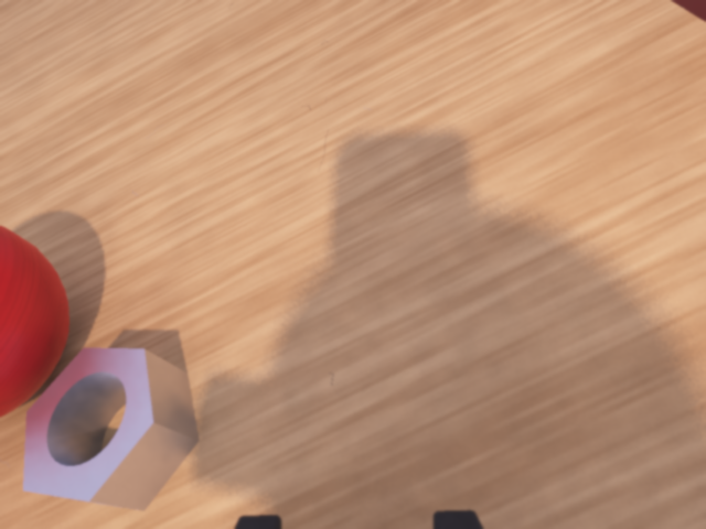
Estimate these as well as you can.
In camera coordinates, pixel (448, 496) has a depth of 12 cm.
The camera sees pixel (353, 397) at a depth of 13 cm.
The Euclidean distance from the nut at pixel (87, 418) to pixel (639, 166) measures 17 cm.
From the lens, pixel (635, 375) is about 12 cm away.
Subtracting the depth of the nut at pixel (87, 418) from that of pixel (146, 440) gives -2 cm.
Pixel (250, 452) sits 14 cm from the camera.
